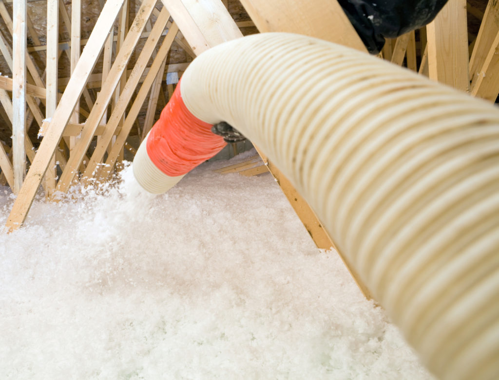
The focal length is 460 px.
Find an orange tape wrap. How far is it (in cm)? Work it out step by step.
Pixel: (181, 139)
Endpoints: (177, 84), (185, 173)
Size in the image = √((185 − 177)² + (173 − 84)²) = 89 px
True size ≈ 16.0 cm
Depth = focal length × true size ÷ size in the image = 460 × 16.0 ÷ 89 = 82.7 cm
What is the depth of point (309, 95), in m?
0.492
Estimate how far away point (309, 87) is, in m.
0.496
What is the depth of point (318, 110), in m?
0.483
